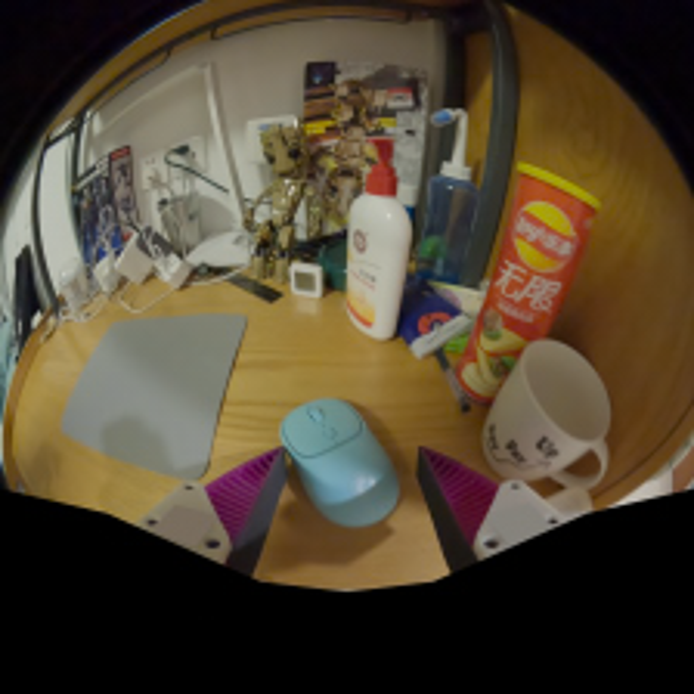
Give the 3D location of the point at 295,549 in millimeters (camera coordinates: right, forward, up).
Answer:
(-36, 146, -142)

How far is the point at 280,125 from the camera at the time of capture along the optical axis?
0.272 metres

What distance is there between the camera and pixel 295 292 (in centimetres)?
35.6

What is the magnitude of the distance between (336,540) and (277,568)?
4.9cm

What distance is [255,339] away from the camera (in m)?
0.295

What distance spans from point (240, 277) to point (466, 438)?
1.228ft

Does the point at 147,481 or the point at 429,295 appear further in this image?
the point at 429,295

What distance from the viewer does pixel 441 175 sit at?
28.0 centimetres

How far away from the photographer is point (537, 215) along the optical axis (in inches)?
4.85

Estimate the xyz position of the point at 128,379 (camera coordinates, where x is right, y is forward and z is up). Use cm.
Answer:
(-26.0, 24.0, -4.0)

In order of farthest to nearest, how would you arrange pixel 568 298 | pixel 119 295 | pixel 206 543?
pixel 119 295 → pixel 568 298 → pixel 206 543

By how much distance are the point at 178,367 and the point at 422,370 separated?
26.5 cm

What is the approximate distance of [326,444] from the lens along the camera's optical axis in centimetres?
17.8

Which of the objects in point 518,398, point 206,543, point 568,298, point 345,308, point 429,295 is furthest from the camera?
point 345,308

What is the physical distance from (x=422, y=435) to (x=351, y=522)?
9.8cm

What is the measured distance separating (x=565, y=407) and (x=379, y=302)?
204 mm

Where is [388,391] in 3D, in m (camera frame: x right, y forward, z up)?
(0.039, 0.249, -0.043)

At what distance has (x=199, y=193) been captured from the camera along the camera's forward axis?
0.423 metres

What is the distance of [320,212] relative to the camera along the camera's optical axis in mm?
392

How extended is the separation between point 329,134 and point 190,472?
1.522 feet

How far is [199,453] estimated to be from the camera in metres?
0.193

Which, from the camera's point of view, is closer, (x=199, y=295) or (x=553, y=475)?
(x=553, y=475)
